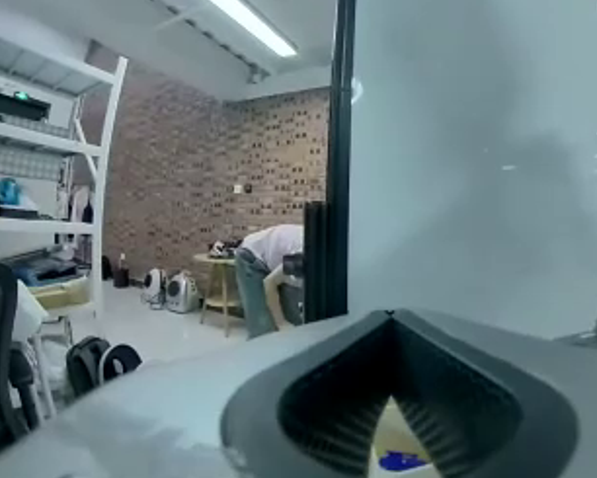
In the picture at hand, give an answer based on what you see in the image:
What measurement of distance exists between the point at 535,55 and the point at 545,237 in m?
0.26

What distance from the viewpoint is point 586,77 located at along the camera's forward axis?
27.2cm

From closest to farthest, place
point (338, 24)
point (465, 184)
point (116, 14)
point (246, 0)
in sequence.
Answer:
point (338, 24) → point (465, 184) → point (246, 0) → point (116, 14)

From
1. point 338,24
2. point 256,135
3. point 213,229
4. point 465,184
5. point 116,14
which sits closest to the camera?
point 338,24

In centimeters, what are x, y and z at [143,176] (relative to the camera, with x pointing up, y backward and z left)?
(82.3, -432.4, 233.6)

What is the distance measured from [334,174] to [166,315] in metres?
3.67

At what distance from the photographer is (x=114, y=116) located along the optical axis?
1542 mm

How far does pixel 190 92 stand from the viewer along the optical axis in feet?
12.33

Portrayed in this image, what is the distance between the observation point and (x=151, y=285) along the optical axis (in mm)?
3777

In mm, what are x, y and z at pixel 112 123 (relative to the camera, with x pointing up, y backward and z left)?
(582, -1544, 1087)

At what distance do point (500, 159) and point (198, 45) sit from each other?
3.15m

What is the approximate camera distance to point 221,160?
350.2 centimetres

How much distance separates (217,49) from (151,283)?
2859mm

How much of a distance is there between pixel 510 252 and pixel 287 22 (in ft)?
8.99

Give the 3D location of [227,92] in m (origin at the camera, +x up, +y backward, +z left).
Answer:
(1.608, -3.147, 0.878)

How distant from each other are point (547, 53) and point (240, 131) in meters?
3.38

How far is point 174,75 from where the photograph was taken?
272.9 cm

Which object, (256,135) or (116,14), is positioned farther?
(256,135)

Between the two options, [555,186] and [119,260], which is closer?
[555,186]

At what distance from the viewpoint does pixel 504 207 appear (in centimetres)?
28.1

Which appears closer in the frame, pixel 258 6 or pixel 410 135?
pixel 410 135

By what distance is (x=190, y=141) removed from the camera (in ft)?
12.37

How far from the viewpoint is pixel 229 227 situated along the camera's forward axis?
3495mm
